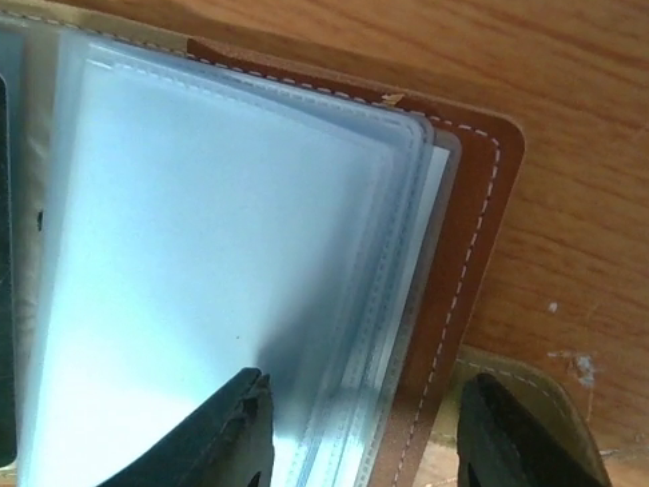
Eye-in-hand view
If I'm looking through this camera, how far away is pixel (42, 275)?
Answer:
Somewhere near 0.103m.
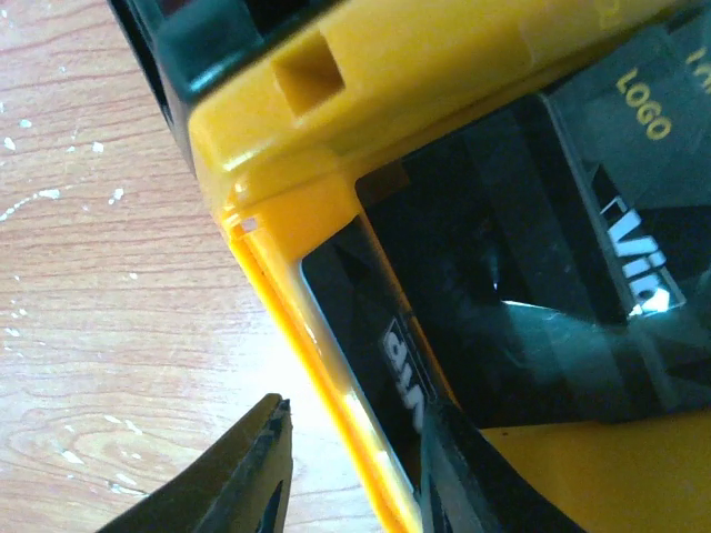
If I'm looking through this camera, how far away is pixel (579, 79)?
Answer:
Somewhere near 0.091m.
